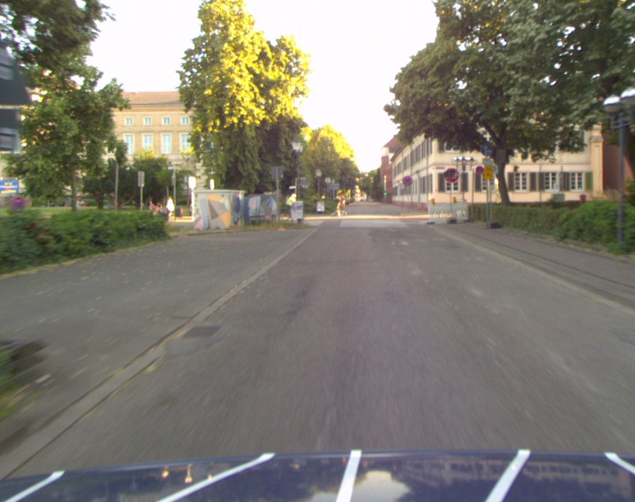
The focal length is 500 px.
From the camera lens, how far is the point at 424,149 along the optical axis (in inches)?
1840

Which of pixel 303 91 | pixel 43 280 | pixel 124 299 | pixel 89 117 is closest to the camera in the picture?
pixel 124 299

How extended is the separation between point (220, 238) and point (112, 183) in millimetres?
36193

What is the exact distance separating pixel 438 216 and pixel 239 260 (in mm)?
16759

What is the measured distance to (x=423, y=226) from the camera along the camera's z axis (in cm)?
2627

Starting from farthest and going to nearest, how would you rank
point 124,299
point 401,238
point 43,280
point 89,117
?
point 89,117 → point 401,238 → point 43,280 → point 124,299

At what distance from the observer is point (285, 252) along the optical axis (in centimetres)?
1530

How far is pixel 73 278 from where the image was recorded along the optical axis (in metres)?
10.4

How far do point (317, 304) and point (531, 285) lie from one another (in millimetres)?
4327

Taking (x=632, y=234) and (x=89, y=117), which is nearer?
(x=632, y=234)

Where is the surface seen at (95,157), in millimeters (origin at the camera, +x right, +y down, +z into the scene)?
(-11201, -4801, 26000)

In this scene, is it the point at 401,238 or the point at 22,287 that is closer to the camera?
the point at 22,287

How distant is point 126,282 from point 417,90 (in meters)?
15.3

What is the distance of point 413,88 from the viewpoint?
22047mm

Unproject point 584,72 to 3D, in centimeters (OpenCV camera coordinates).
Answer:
(870, -575, 1499)

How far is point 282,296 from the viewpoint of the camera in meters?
8.76

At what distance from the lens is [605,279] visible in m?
8.99

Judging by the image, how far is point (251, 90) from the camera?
4526 centimetres

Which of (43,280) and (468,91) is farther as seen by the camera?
(468,91)

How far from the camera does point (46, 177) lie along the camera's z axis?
23680 mm

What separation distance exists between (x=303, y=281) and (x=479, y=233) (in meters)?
11.7

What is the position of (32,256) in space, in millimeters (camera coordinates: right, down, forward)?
(-5842, 59, 10875)

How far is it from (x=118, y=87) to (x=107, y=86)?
38.6 inches
